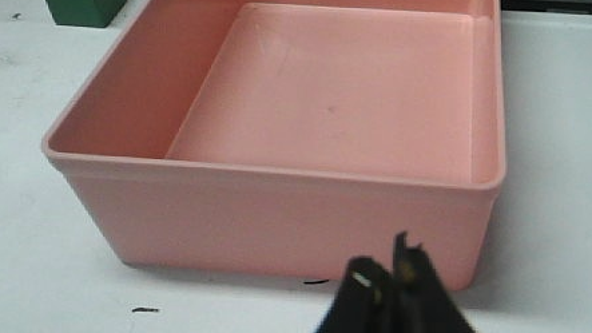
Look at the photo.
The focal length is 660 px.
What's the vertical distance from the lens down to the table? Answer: Approximately 0.339 m
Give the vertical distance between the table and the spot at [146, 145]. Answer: Approximately 0.028 m
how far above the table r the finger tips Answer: Approximately 0.237 m
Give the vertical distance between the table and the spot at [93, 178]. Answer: Approximately 0.086 m
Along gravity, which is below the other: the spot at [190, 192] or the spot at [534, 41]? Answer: The spot at [534, 41]
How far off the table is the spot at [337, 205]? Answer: Approximately 0.079 m
